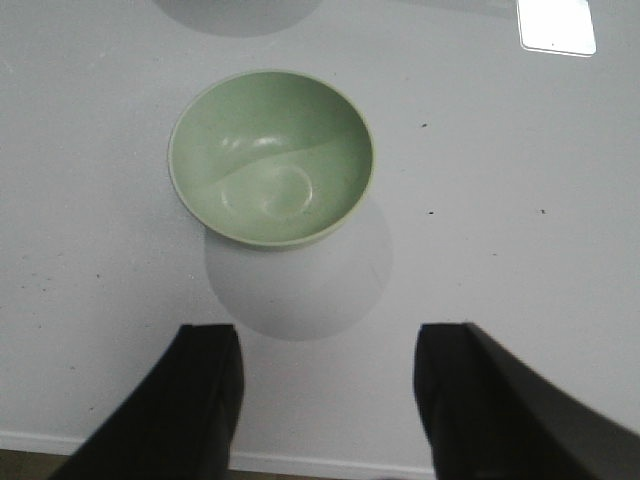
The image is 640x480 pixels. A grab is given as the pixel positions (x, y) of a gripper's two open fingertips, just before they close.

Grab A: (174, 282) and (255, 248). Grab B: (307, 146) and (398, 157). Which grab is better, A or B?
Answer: B

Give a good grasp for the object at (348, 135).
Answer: [[154, 134], [233, 152]]

